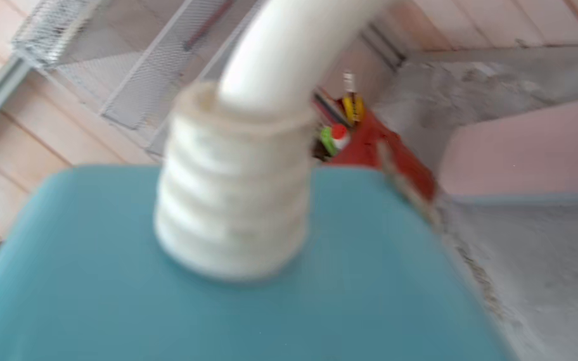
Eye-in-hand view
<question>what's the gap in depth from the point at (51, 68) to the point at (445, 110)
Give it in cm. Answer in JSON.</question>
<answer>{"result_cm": 11.3}</answer>
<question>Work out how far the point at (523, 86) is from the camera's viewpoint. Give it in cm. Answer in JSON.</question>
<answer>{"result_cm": 47.7}</answer>
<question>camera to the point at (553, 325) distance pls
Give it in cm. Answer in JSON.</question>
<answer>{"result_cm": 34.4}</answer>
